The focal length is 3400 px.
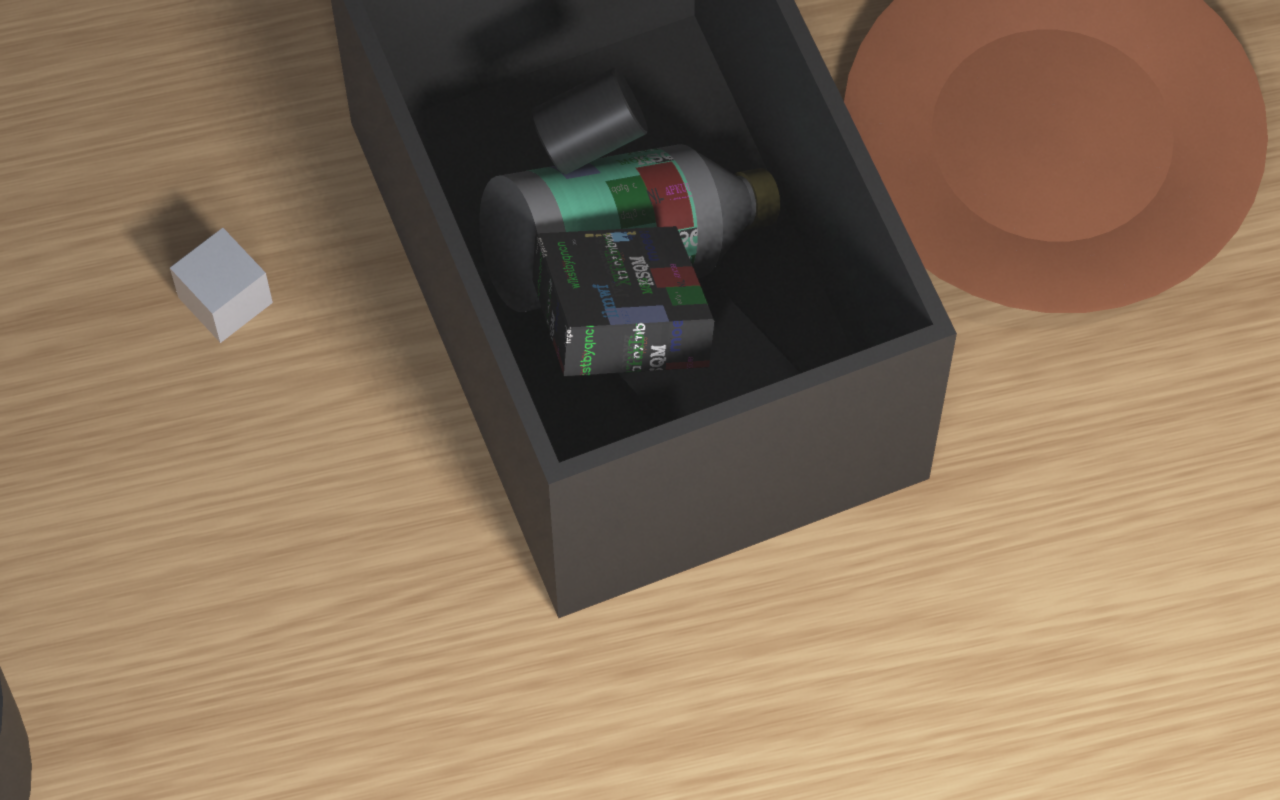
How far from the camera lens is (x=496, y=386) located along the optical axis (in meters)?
1.58

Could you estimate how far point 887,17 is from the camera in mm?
1801

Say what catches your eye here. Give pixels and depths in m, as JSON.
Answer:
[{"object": "cube", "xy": [221, 285], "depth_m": 1.717}, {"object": "plate", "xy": [1061, 143], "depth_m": 1.783}]

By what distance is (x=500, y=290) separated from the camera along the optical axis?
169.9cm

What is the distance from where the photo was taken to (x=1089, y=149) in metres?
1.78

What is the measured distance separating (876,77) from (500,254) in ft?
0.78

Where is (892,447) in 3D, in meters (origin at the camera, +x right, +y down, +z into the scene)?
(0.122, 0.023, 1.651)

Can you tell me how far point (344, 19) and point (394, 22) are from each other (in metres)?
0.06

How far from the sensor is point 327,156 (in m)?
1.79

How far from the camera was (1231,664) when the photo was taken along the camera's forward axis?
1668 millimetres

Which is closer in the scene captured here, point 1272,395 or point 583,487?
point 583,487

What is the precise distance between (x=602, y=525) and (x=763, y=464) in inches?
3.21

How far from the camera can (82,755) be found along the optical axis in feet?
5.42

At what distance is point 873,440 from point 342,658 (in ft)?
0.93

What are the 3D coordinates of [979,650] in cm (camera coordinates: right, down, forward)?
(16.7, 12.3, 167.2)

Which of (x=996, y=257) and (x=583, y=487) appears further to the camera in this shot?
(x=996, y=257)

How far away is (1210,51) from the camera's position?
5.889 ft
